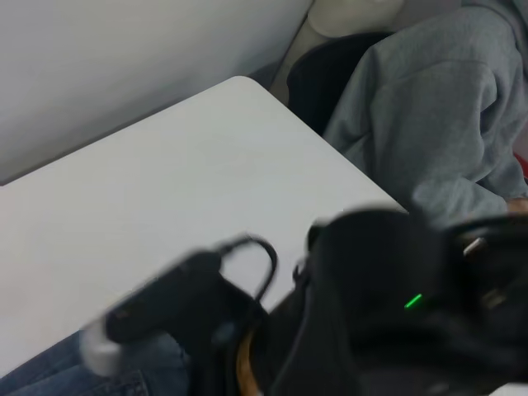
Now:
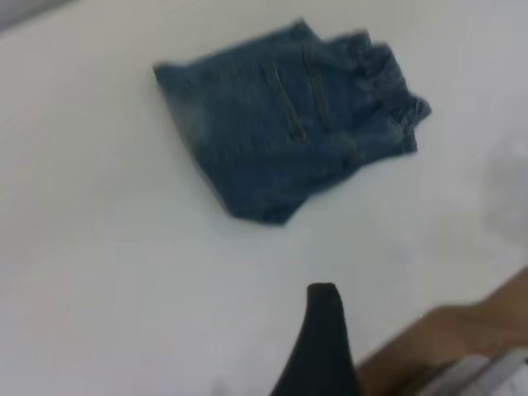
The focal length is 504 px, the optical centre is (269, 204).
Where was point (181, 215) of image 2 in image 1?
out of view
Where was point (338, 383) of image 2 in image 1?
on the gripper
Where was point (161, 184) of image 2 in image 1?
out of view
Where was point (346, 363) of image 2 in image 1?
on the gripper
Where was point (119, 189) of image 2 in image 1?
out of view
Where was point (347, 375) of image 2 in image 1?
on the gripper
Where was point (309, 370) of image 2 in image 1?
on the gripper
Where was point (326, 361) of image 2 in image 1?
on the gripper
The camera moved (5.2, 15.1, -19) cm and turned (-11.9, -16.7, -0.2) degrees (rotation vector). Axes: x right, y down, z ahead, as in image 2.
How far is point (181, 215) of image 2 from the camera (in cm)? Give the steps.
In image 1: out of view, so can't triangulate
Depth by eye ≈ 54.8 cm
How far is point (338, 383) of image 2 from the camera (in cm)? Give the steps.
In image 1: it moves with the camera, so can't triangulate
Depth by eye ≈ 8.4 cm
